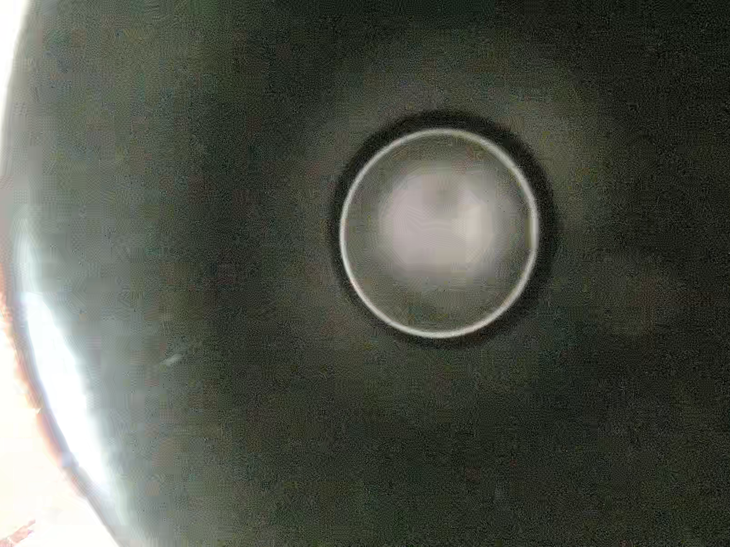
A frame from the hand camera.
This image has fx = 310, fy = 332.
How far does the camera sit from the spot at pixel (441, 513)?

Roughly 2.4 inches.

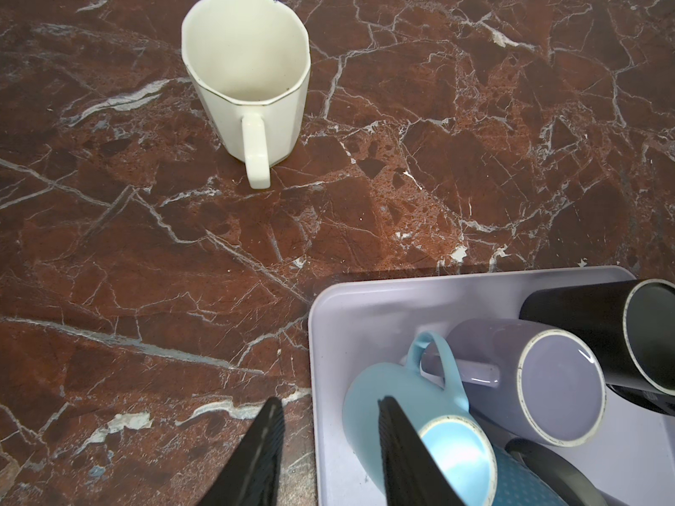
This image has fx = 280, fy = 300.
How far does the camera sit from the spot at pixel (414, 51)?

Roughly 14.0 inches.

